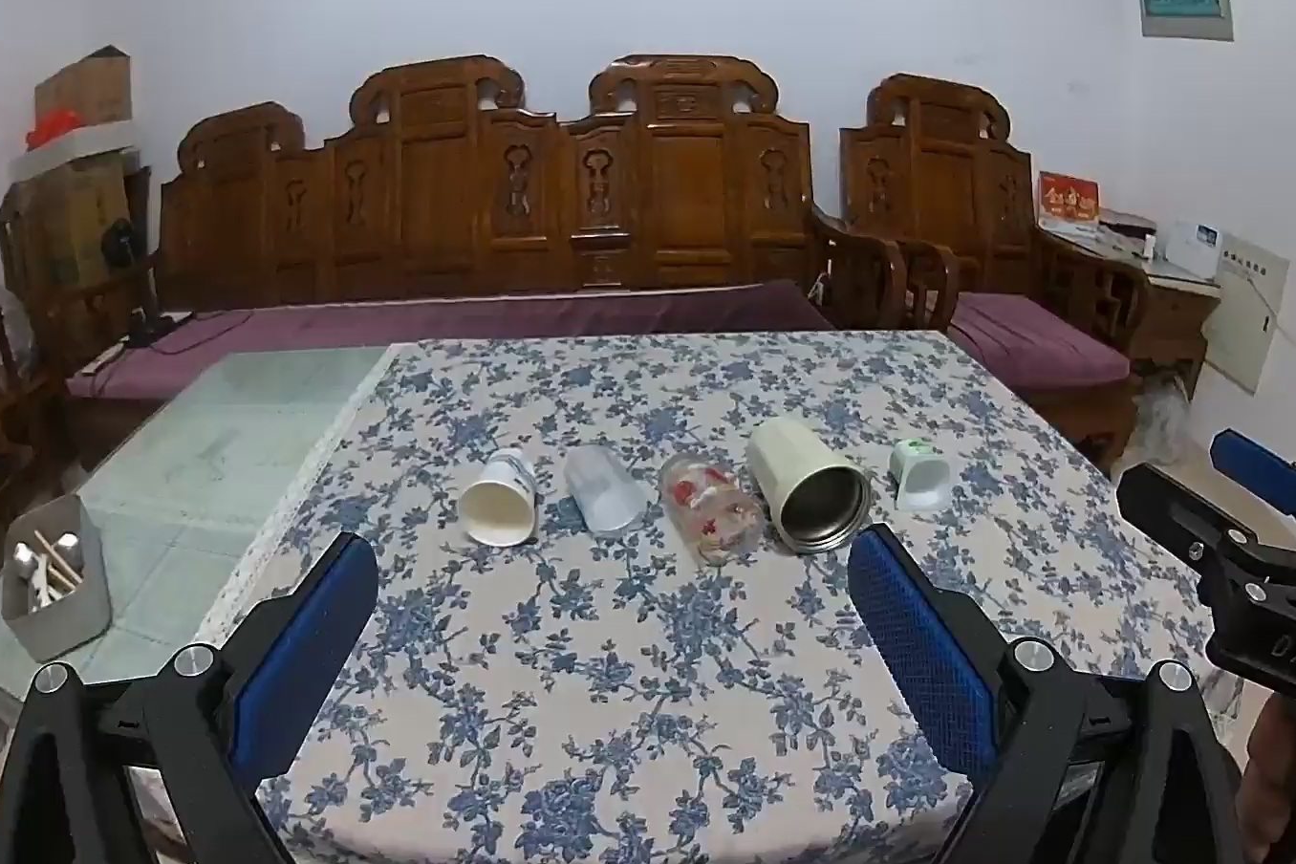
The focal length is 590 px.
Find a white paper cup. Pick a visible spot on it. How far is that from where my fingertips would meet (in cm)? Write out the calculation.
Where the fingertips would meet: at (613, 522), depth ≈ 13.1 cm
White paper cup: at (501, 496), depth ≈ 51.3 cm
Ahead = object depth - fingertip depth = 51.3 - 13.1 = 38.2 cm
Right of the fingertips ≈ -10.1 cm
Down from the fingertips ≈ 7.9 cm
Distance = √(ahead² + right² + down²) = √(38.2² + (-10.1)² + 7.9²) = 40.3 cm
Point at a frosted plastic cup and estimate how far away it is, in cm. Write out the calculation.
Pixel: (604, 490)
Edges: (584, 445), (626, 526)
Span in pixels = √((626 - 584)² + (526 - 445)²) = 91 px
Real span ≈ 9.0 cm
Distance from the camera = focal length · real span / span in pixels = 590 · 9.0 / 91 = 58.4 cm
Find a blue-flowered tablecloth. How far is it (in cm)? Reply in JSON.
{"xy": [615, 674], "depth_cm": 39.2}
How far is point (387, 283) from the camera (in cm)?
160.4
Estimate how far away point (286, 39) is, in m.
1.423
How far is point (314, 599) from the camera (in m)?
0.087
